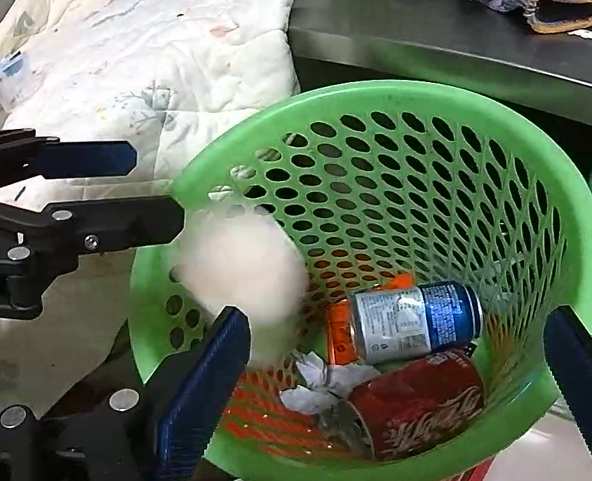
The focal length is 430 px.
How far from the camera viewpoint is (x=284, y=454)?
0.199 meters

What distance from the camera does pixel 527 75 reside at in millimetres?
227

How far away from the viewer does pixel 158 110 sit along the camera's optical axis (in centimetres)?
33.3

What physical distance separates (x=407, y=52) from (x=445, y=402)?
10.27 inches

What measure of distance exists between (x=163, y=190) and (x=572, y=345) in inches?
13.04

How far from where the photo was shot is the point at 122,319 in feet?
1.121

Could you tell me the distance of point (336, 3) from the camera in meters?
0.338

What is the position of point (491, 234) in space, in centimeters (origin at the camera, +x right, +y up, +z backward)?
(14.9, 0.3, -30.7)

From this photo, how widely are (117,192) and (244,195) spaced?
10.8 cm

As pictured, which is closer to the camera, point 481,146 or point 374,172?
point 481,146

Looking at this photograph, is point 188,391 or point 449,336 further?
point 449,336

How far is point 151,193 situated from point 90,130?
7.5 centimetres

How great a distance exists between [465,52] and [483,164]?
0.080 m

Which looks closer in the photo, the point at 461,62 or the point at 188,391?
the point at 188,391

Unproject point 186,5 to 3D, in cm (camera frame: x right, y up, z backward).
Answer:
(-13.1, 24.8, -41.2)

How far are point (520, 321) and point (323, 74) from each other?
0.825 feet

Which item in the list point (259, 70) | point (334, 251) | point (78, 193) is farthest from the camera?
point (334, 251)

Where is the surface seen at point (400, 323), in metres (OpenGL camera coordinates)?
(0.084, -0.069, -0.344)

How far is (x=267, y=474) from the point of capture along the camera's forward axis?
165 mm

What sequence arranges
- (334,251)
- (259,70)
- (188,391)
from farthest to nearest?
(334,251) > (259,70) > (188,391)

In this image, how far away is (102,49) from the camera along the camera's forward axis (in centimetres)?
40.6

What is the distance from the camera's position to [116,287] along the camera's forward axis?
33.9cm

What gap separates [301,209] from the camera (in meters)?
0.366
